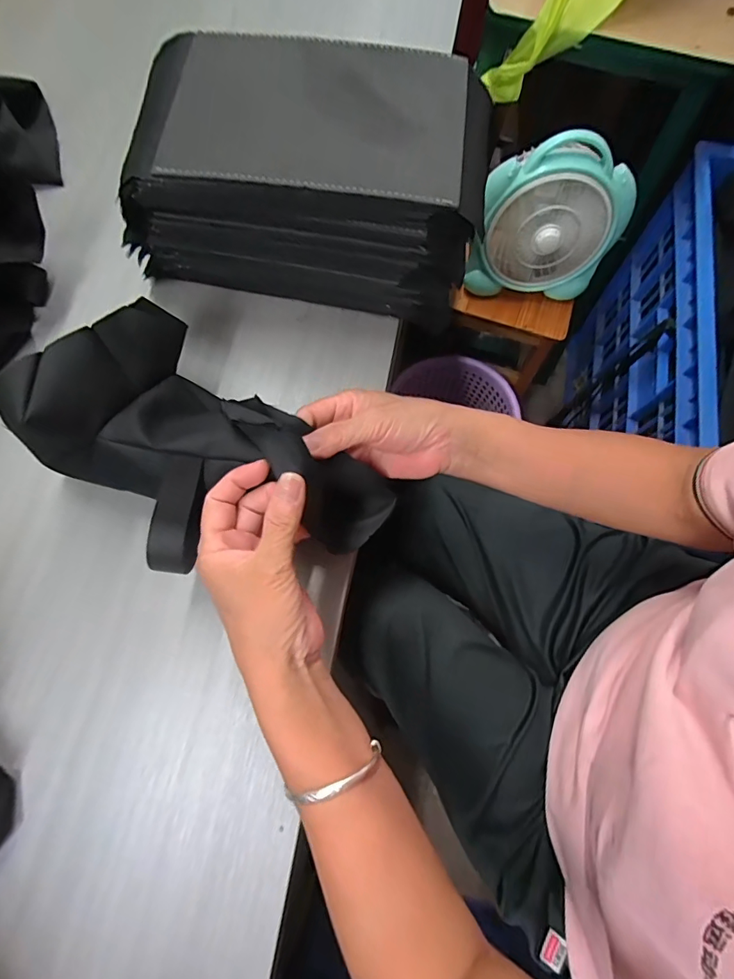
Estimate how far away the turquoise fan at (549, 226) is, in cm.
75.2
